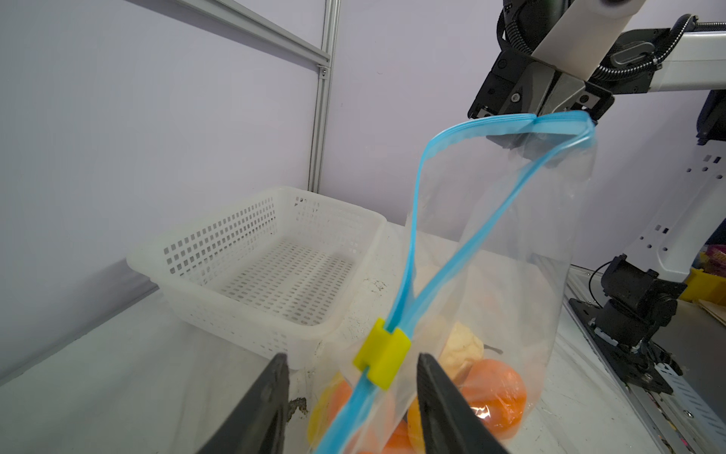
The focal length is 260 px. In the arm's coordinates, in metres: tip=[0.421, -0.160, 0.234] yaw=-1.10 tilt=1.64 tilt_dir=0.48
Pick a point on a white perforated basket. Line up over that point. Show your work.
White perforated basket: pixel (255, 273)
Where the gripper would land: below the picture
Gap right in the picture: about -0.149 m
Gap up in the picture: about 0.328 m
Picture right, in the arm's axes = (cos(yaw), sin(yaw)) = (cos(-1.10), sin(-1.10)) = (0.454, -0.891)
Picture up, in the arm's axes = (-sin(yaw), cos(yaw)) = (0.891, 0.454)
Move = gap right * picture right + gap up * picture up = -0.149 * (0.454, -0.891) + 0.328 * (0.891, 0.454) = (0.225, 0.282) m
New position = tip + move = (0.421, -0.160) + (0.225, 0.282) = (0.646, 0.122) m
Distance to move = sqrt(0.225^2 + 0.282^2) = 0.361 m
Lined up to begin with (within 0.02 m)? 0.361 >= 0.02, so no
